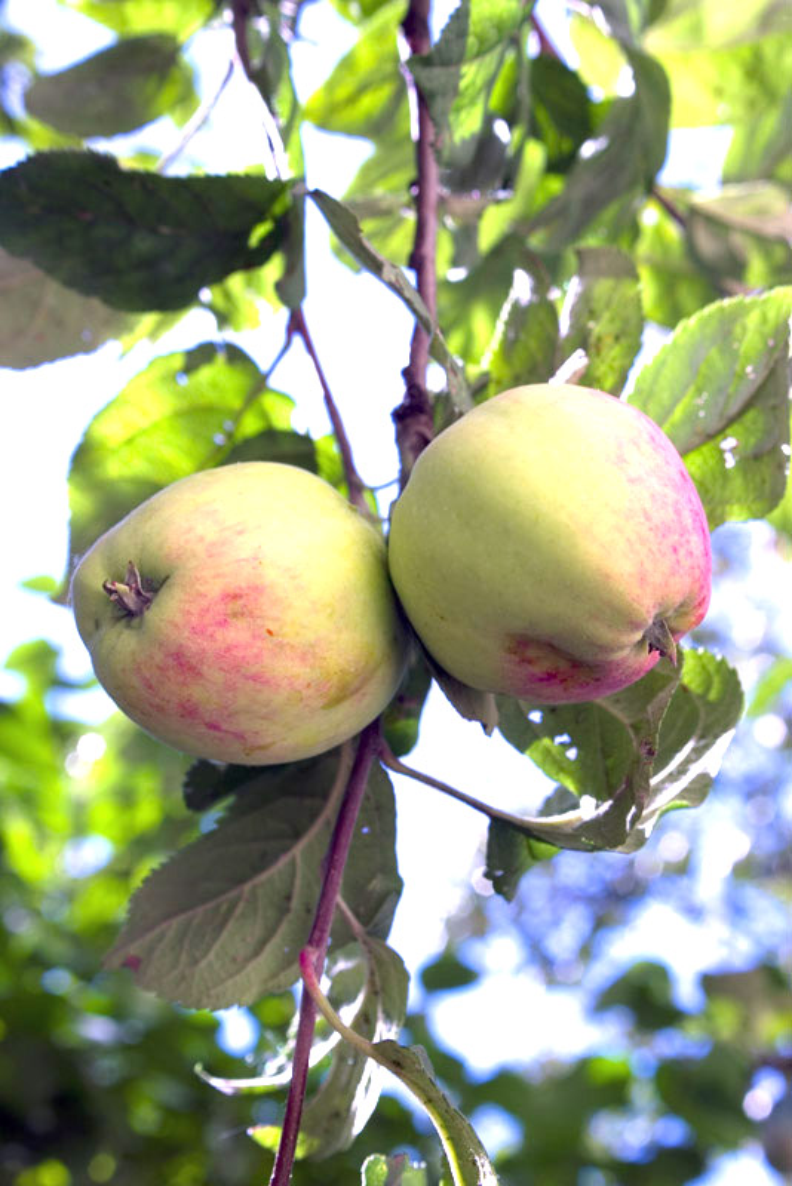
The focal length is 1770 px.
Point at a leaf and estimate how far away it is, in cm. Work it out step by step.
Location: (258, 888)
Endpoints: (140, 983), (389, 784)
Size in the image = √((389 - 140)² + (983 - 784)²) = 319 px
True size ≈ 7.4 cm
Distance from the camera = focal length × true size / size in the image = 1770 × 7.4 / 319 = 41.1 cm
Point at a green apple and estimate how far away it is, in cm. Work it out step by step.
Location: (243, 615)
Endpoints: (74, 574), (404, 654)
Size in the image = √((404 - 74)² + (654 - 574)²) = 340 px
True size ≈ 6.8 cm
Distance from the camera = focal length × true size / size in the image = 1770 × 6.8 / 340 = 35.4 cm
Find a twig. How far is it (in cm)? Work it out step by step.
Location: (332, 415)
Endpoints: (295, 309), (368, 516)
Size in the image = √((368 - 295)² + (516 - 309)²) = 219 px
True size ≈ 5.3 cm
Distance from the camera = focal length × true size / size in the image = 1770 × 5.3 / 219 = 42.8 cm
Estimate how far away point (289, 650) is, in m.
0.35
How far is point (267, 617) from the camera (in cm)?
34.9
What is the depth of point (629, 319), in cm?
41.1
